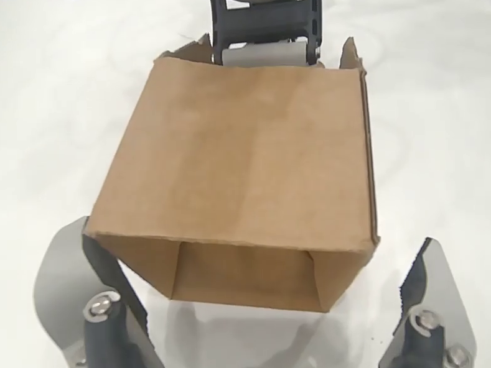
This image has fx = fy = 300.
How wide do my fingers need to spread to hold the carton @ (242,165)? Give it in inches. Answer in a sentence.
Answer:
The span of the carton @ (242,165) from edge to edge is 3.3 inches.
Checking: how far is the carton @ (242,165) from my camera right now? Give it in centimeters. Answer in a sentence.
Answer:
From the viewpoint of this photo, the carton @ (242,165) is 9.7 centimeters away.
